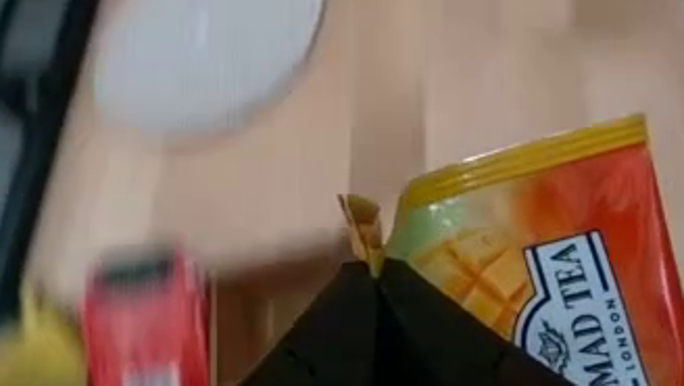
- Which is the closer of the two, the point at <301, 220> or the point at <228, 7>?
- the point at <301, 220>
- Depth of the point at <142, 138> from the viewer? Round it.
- 49 centimeters
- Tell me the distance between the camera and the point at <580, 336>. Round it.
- 11 centimeters
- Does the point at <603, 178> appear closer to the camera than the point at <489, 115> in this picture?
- yep
